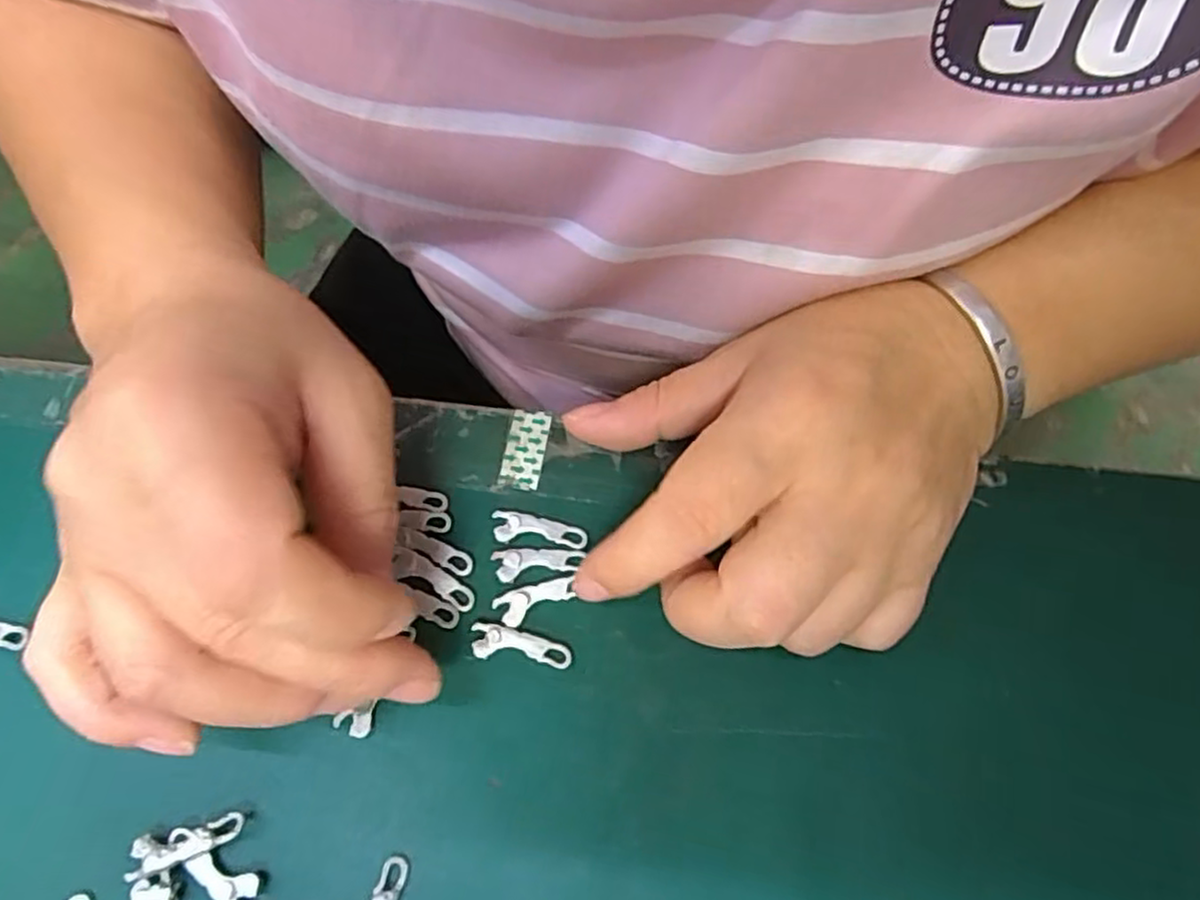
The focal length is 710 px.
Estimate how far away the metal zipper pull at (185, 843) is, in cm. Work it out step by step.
Endpoints: (130, 851), (246, 821)
Physical size ≈ 3.0 cm
Size in pixels = √((246 − 130)² + (851 − 821)²) = 120 px
Distance from the camera = focal length × physical size / size in pixels = 710 × 3.0 / 120 = 17.8 cm
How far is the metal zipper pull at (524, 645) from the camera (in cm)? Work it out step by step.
Endpoints: (472, 641), (572, 654)
Physical size ≈ 2.8 cm
Size in pixels = √((572 − 472)² + (654 − 641)²) = 101 px
Distance from the camera = focal length × physical size / size in pixels = 710 × 2.8 / 101 = 19.7 cm
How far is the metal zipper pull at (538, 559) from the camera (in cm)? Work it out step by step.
Endpoints: (496, 569), (586, 554)
Physical size ≈ 2.7 cm
Size in pixels = √((586 − 496)² + (569 − 554)²) = 91 px
Distance from the camera = focal length × physical size / size in pixels = 710 × 2.7 / 91 = 21.1 cm
